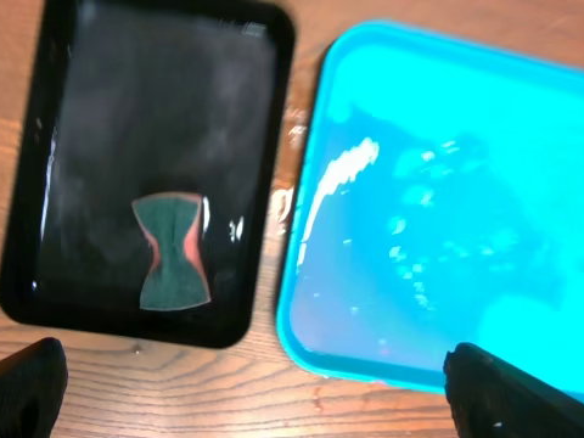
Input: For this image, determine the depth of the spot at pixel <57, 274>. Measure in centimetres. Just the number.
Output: 30.3
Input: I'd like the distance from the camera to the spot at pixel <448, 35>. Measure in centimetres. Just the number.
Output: 37.1
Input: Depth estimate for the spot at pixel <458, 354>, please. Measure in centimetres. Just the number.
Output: 9.6
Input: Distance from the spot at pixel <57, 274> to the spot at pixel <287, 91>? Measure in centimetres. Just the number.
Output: 24.0
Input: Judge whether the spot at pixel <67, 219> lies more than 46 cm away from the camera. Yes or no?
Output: no
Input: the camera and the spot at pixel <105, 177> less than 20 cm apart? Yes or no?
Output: no
